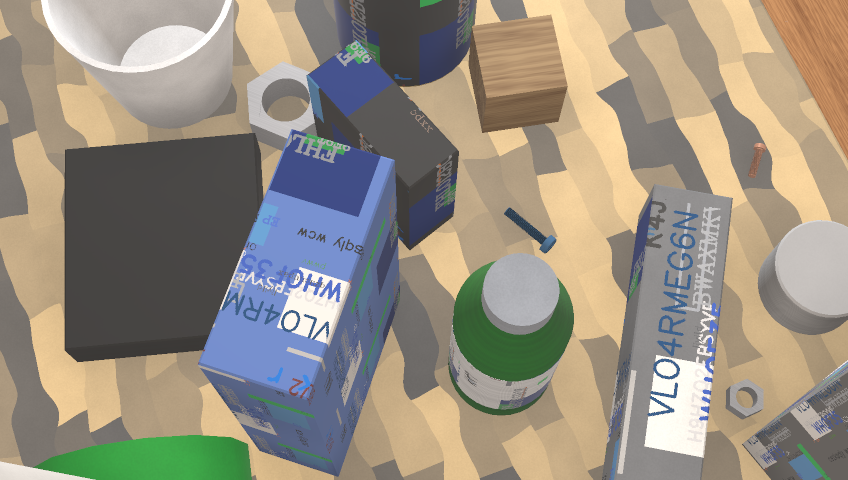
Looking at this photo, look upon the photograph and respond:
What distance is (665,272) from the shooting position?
554 mm

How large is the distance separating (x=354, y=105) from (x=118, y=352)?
6.55 inches

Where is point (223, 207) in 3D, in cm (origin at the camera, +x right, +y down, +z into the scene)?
(-9.8, -1.6, 58.4)

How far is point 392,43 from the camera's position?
0.59 meters

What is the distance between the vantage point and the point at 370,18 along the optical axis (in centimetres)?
57.0

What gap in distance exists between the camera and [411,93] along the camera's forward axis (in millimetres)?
633

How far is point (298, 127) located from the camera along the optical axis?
603 mm

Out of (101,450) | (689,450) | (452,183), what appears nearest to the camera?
(101,450)

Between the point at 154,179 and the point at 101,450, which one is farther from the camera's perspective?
the point at 154,179

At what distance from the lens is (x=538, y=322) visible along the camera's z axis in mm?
463

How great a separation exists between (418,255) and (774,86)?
21.3cm

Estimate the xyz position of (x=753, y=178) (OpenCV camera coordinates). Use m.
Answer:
(0.171, -0.032, 0.618)

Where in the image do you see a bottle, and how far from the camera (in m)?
(508, 334), 0.479 m

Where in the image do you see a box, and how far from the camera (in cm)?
(154,241), 57.8 cm

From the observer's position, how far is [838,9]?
163.5cm

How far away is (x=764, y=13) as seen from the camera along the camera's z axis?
65.1cm

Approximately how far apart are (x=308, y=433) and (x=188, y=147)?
0.19 meters

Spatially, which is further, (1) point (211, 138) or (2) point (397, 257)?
(1) point (211, 138)

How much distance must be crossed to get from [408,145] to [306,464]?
0.516 feet
